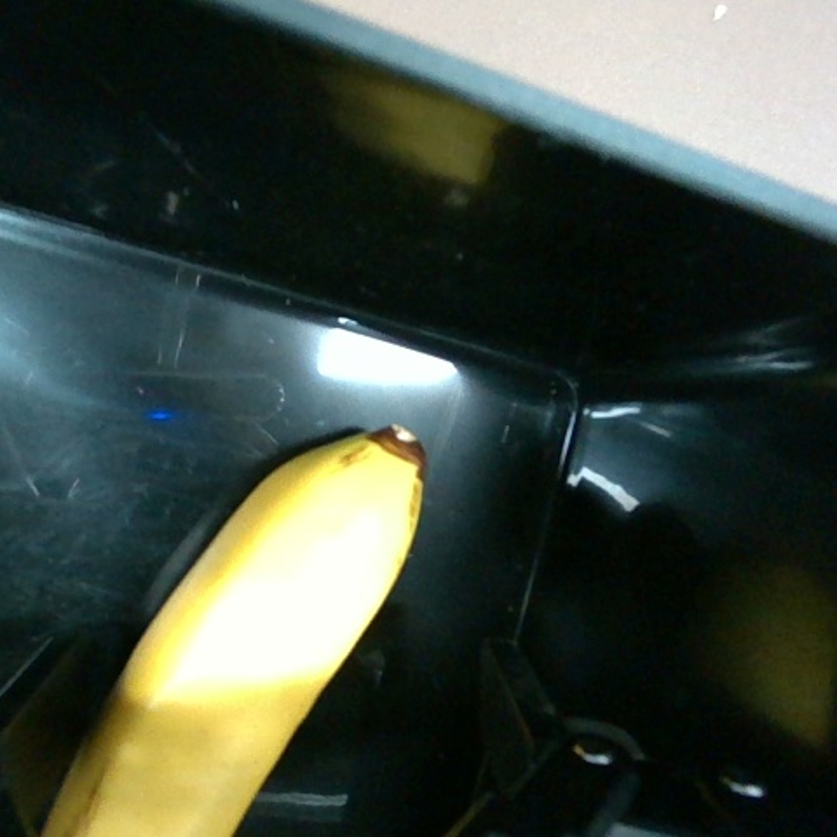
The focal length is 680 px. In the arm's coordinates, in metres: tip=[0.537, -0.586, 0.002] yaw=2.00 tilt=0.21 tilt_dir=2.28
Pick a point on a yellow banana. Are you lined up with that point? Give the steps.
Yellow banana: at (267, 646)
Going straight down, the gripper lands at: (284, 681)
Error right in the image ≈ -0.008 m
Error up in the image ≈ 0.021 m
Image right, in the arm's axes = (cos(yaw), sin(yaw)) = (cos(2.00), sin(2.00)) = (-0.416, 0.909)
Image up, in the arm's axes = (-sin(yaw), cos(yaw)) = (-0.909, -0.416)
Move = error right × image right + error up × image up = -0.008 × (-0.416, 0.909) + 0.021 × (-0.909, -0.416) = (-0.016, -0.016) m
New position = tip + move = (0.537, -0.586) + (-0.016, -0.016) = (0.521, -0.602) m
Distance to move = √((-0.016)² + (-0.016)²) = 0.023 m
Lined up (within 0.02 m)? 0.023 ≥ 0.02, so no
